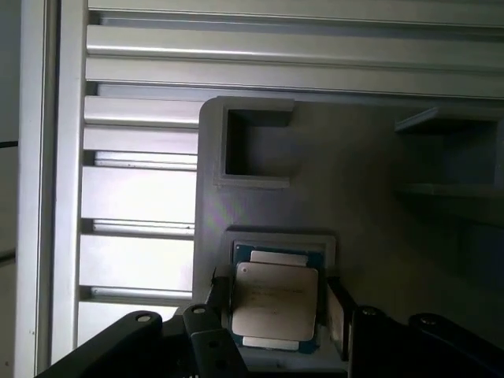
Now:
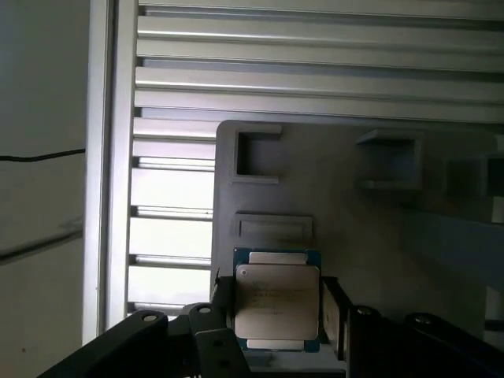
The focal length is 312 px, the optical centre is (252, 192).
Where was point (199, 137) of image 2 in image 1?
[176, 123]
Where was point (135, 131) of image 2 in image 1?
[87, 116]
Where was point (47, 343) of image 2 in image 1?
hidden
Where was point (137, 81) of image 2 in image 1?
[89, 46]
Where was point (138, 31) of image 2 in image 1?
out of view
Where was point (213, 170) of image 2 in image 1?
[196, 169]
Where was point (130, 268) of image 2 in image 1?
[80, 304]
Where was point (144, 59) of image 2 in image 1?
[100, 15]
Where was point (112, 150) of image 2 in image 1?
[56, 141]
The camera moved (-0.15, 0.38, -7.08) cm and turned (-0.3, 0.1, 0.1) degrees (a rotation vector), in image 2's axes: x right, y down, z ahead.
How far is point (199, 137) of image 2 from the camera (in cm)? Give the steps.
Match in image 1: (176, 123)
Lens distortion: small
Corrected for the turn = (176, 123) rotated by (0.3, -0.1, -0.1) degrees = (175, 121)
Disparity in x = 175 - 199 = -24 px
Pixels from centre = 175 - 252 = -77 px
Depth = (focal length * move right - pixels from centre * move ahead) / disparity = (312 * (-0.15) - (-77) * (-7.08)) / (-24) = (-46.8 - 545.16) / (-24) = -591.96 / (-24) = 24.7 cm
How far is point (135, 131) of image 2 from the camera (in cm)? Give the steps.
Match in image 1: (87, 116)
Lens distortion: small
Corrected for the turn = (87, 116) rotated by (0.3, -0.1, -0.1) degrees = (86, 114)
Disparity in x = 86 - 135 = -49 px
Pixels from centre = 86 - 252 = -166 px
Depth = (focal length * move right - pixels from centre * move ahead) / disparity = (312 * (-0.15) - (-166) * (-7.08)) / (-49) = (-46.8 - 1175.28) / (-49) = -1222.08 / (-49) = 24.9 cm
